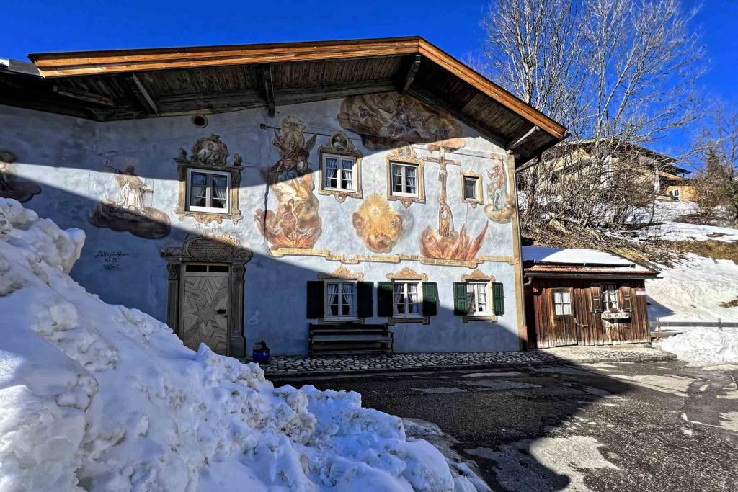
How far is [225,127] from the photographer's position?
1074 centimetres

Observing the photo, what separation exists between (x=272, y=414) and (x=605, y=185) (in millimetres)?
29457

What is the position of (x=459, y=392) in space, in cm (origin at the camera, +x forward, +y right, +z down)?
(687, 147, 238)

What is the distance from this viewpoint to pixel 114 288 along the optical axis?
30.9ft

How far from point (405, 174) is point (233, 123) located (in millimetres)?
4979

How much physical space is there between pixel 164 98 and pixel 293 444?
9.83m

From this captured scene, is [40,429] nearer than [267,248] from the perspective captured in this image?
Yes

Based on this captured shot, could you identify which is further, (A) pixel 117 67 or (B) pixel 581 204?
(B) pixel 581 204

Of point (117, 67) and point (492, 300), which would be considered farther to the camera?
point (492, 300)

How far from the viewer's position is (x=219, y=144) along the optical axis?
34.8ft

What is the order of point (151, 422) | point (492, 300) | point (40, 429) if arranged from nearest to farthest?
point (40, 429) → point (151, 422) → point (492, 300)

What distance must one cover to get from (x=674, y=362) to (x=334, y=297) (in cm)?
903

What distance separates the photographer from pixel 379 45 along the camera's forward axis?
1116cm

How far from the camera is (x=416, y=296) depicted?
12000 millimetres

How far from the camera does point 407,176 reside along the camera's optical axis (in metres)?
12.6

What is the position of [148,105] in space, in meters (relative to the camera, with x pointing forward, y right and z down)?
(9.78, -5.11, -3.25)

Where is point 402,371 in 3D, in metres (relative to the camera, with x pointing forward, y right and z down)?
(9.07, 0.72, 2.69)

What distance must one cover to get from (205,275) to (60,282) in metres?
7.62

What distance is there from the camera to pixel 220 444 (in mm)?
2412

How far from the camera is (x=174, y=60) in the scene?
9.30m

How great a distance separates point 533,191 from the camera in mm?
26156

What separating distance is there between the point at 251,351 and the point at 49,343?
28.1 ft

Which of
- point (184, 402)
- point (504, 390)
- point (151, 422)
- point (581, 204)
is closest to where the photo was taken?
point (151, 422)
